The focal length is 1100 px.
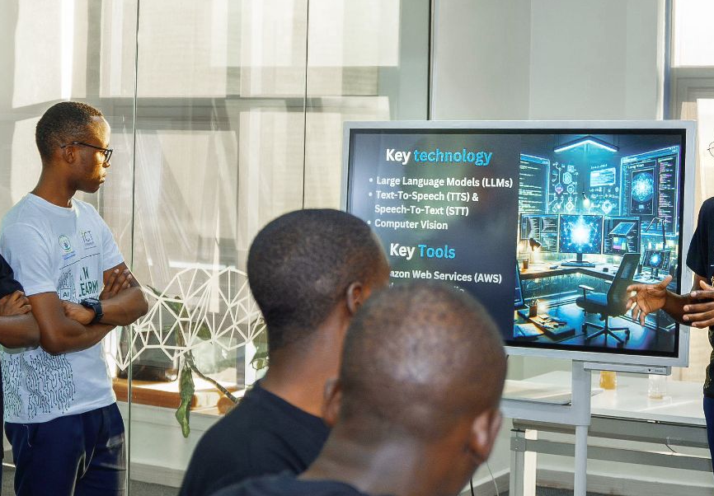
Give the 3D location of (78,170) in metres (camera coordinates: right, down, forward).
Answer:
(-0.74, -0.21, 2.94)

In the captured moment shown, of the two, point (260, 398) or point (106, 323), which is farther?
point (106, 323)

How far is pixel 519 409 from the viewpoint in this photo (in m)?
3.46

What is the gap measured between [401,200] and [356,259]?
210 cm

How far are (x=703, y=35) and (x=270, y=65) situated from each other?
2.51m

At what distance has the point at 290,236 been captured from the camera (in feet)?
4.68

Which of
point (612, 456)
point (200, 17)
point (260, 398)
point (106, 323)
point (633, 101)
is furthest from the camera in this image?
point (633, 101)

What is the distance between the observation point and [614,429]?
4586 mm

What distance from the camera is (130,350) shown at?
10.9 ft

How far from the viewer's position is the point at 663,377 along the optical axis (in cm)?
501

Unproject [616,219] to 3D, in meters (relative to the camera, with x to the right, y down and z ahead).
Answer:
(0.76, -0.08, 3.23)

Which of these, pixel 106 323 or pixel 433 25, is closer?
pixel 106 323

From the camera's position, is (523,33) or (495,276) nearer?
(495,276)

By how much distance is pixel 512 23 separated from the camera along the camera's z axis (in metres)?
5.47

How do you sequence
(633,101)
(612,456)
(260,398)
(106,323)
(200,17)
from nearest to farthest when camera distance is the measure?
(260,398)
(106,323)
(200,17)
(612,456)
(633,101)

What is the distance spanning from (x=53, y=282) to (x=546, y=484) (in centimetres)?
349

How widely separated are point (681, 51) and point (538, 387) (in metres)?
2.55

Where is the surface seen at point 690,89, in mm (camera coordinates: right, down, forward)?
(1660, -790, 5507)

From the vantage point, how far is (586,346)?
3.26m

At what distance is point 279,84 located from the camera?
4.10m

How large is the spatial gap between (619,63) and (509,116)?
59cm

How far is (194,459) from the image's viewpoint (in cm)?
127

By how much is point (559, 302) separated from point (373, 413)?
243cm
